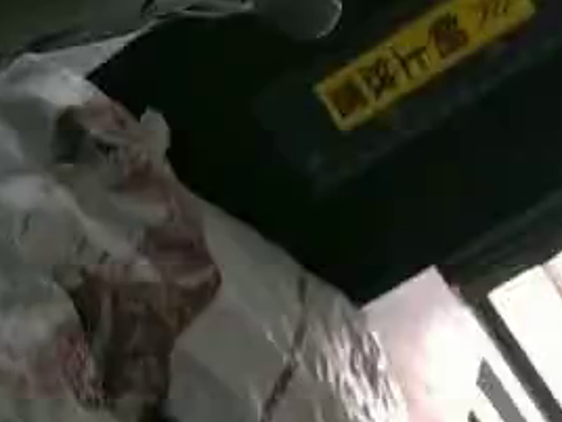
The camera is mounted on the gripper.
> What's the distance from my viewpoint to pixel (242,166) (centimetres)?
38.0 cm
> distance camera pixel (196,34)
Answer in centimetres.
37.1 cm
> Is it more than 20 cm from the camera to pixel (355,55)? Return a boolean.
true
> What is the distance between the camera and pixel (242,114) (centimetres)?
37.4 cm
